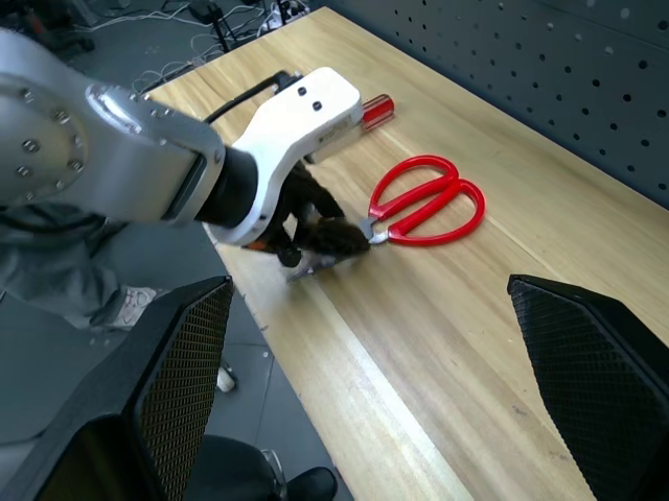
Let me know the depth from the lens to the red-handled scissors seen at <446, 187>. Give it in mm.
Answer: 340 mm
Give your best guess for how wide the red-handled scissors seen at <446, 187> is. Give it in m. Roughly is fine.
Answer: 0.09 m
